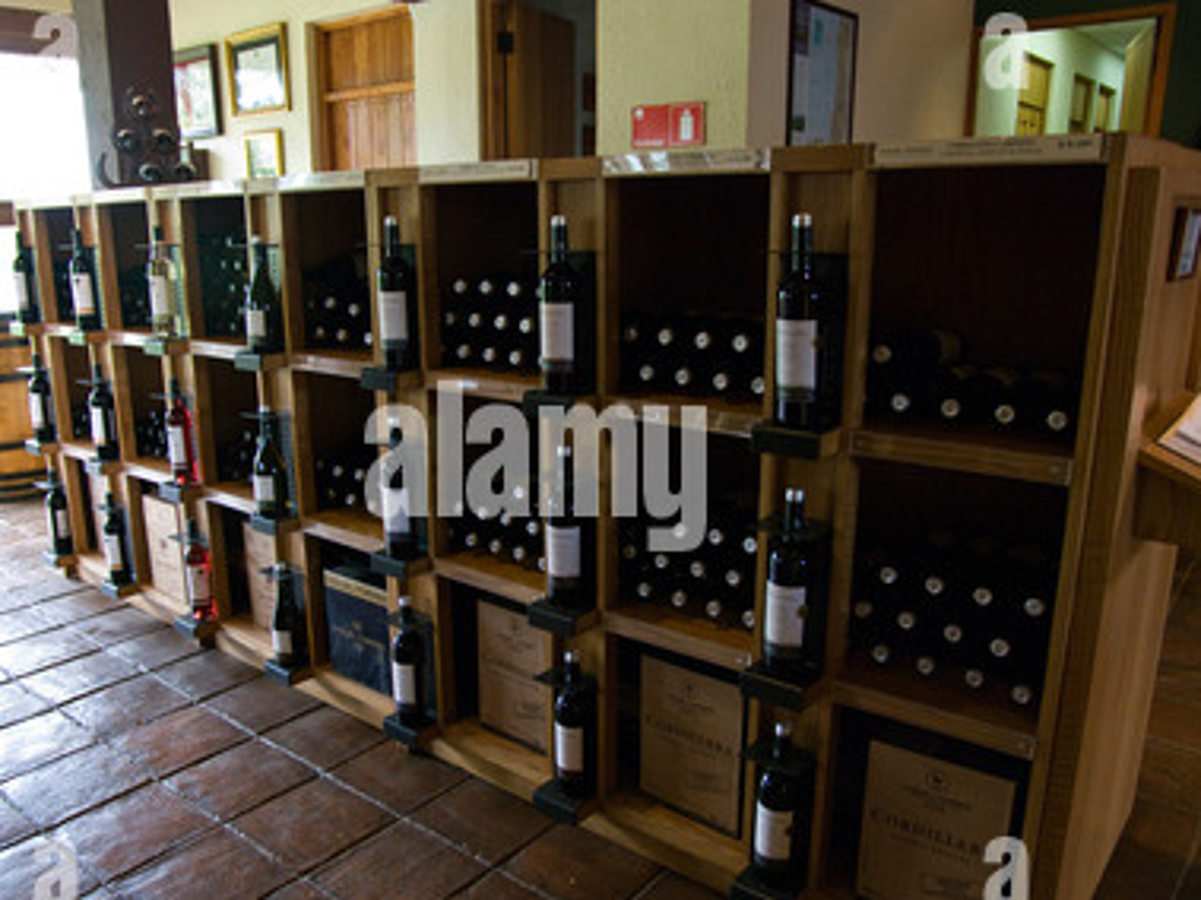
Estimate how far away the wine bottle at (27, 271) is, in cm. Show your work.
Edges: (18, 229), (28, 324)
Actual size ≈ 39.9 cm
Apparent size = √((28 - 18)² + (324 - 229)²) = 96 px
Focal length ≈ 1000 px
Depth = focal length · actual size / apparent size = 1000 · 39.9 / 96 = 415.6 cm
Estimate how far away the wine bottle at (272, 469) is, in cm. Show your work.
Edges: (263, 406), (273, 520)
Actual size ≈ 36.1 cm
Apparent size = √((273 - 263)² + (520 - 406)²) = 114 px
Depth = focal length · actual size / apparent size = 1000 · 36.1 / 114 = 316.7 cm
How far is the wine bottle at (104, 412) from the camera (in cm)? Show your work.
Edges: (98, 362), (106, 461)
Actual size ≈ 38.0 cm
Apparent size = √((106 - 98)² + (461 - 362)²) = 99 px
Depth = focal length · actual size / apparent size = 1000 · 38.0 / 99 = 383.8 cm
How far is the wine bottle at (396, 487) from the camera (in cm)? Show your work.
Edges: (391, 427), (406, 560)
Actual size ≈ 36.4 cm
Apparent size = √((406 - 391)² + (560 - 427)²) = 134 px
Depth = focal length · actual size / apparent size = 1000 · 36.4 / 134 = 271.6 cm
